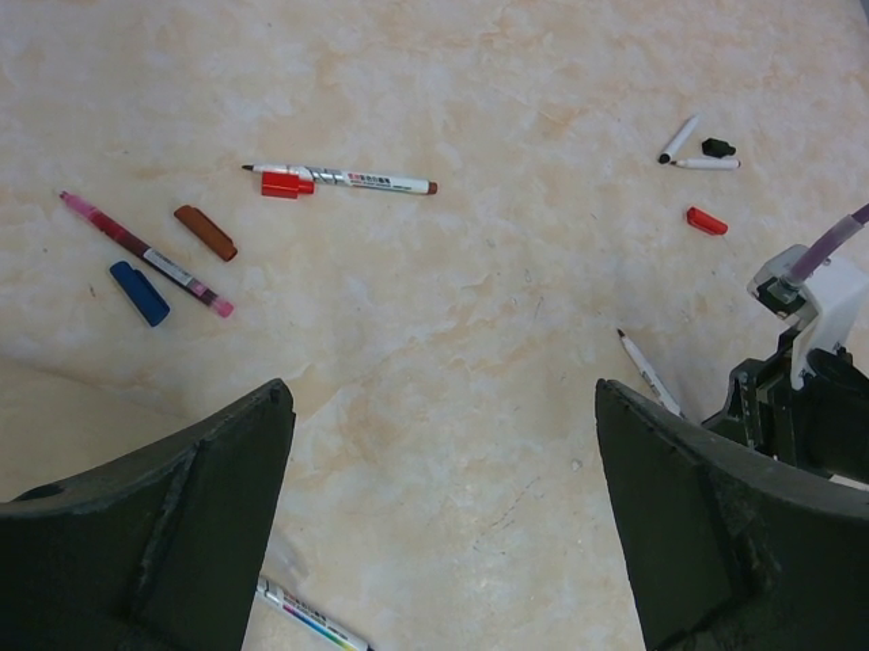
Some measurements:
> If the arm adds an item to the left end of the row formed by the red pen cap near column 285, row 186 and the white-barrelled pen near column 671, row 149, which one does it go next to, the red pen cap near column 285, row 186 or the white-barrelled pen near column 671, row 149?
the red pen cap
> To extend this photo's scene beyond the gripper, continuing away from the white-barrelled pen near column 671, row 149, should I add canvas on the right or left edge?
left
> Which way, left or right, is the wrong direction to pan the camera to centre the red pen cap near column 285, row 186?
right
